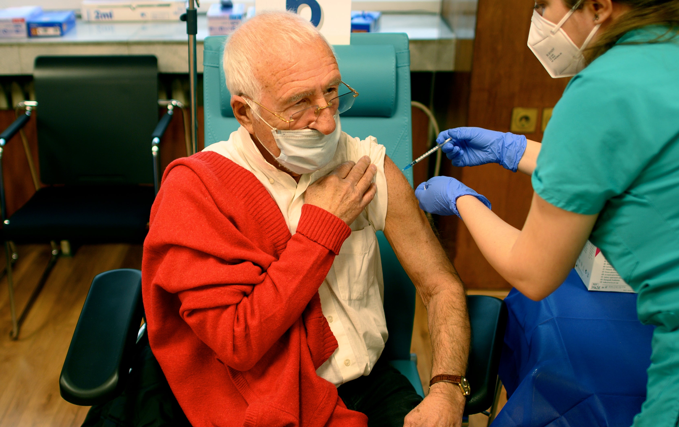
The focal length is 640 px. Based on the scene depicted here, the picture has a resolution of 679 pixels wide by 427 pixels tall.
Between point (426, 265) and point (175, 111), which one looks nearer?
point (426, 265)

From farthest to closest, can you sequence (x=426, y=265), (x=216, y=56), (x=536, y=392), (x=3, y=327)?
(x=3, y=327) > (x=216, y=56) > (x=426, y=265) > (x=536, y=392)

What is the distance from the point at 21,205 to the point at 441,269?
2.41 meters

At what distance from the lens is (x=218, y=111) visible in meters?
1.77

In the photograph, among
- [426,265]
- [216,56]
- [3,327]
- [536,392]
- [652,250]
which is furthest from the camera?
[3,327]

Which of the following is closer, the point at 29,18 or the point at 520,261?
the point at 520,261

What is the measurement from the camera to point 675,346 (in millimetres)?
883

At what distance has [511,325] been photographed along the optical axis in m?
1.45

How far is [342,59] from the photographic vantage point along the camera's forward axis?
177 cm

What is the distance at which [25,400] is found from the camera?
7.11ft

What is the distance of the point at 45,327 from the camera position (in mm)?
2527

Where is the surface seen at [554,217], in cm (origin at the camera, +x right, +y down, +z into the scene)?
(32, 1, 94)

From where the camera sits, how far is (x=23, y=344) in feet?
7.99

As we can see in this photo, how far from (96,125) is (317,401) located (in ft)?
5.70

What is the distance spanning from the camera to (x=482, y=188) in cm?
251

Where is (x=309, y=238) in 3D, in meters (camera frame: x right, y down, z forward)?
(-0.06, 0.05, 1.20)

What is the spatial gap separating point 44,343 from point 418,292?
59.9 inches

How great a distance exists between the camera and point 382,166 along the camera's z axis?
4.73 ft

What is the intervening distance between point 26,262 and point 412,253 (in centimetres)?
222

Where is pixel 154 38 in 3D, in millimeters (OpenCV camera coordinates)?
(-761, -724, 2668)

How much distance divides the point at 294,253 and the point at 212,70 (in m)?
0.80

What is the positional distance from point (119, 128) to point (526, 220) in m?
1.90

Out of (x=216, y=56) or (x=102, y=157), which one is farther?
(x=102, y=157)
